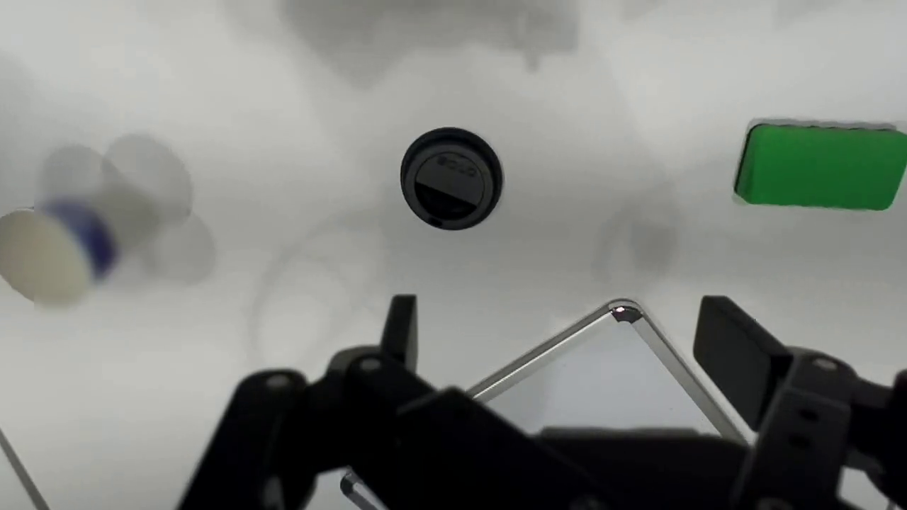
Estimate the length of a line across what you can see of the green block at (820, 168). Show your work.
True span ≈ 6.2 cm
Edges: (818, 208), (823, 122)
Span in the image = √((823 - 818)² + (208 - 122)²) = 86 px
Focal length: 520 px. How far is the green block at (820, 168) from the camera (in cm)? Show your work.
Distance from the camera = focal length · true span / span in the image = 520 · 6.2 / 86 = 37.5 cm
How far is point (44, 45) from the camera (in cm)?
38.6
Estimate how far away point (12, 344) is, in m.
0.509
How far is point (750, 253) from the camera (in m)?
0.419
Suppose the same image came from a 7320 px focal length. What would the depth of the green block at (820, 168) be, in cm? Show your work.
Distance from the camera = focal length · true span / span in the image = 7320 · 6.2 / 86 = 527.7 cm
